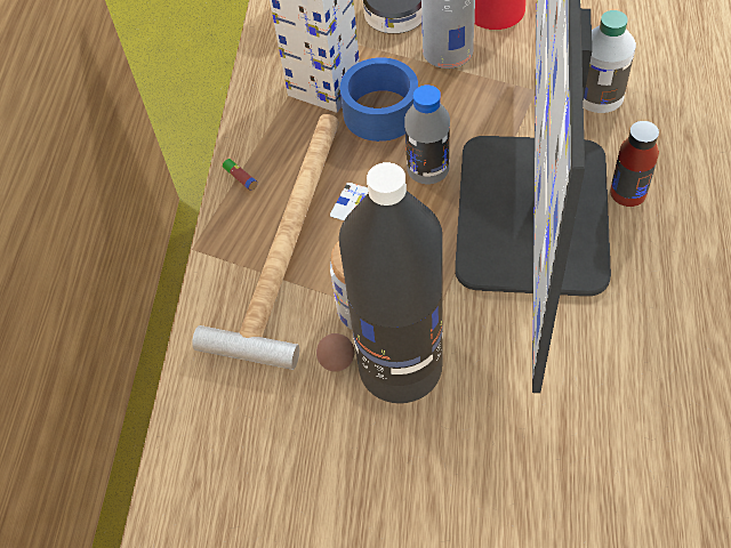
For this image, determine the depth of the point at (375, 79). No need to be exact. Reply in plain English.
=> Looking through the camera, the point at (375, 79) is about 119cm away.
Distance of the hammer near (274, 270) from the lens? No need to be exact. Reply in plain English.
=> The depth of the hammer near (274, 270) is 104cm.
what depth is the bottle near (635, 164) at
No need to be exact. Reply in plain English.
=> Seen from the camera, the bottle near (635, 164) lies at a depth of 103cm.
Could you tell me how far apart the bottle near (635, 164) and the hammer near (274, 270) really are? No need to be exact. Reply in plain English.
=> The bottle near (635, 164) and the hammer near (274, 270) sit about 41cm from each other.
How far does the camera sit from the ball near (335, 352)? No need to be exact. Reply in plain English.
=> Relative to the camera, the ball near (335, 352) sits at a depth of 96cm.
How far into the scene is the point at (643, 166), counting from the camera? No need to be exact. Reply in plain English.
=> The point at (643, 166) is at a depth of 102cm.
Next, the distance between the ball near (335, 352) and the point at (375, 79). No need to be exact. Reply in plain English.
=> Taking depth into account, the ball near (335, 352) and the point at (375, 79) are 40cm apart.
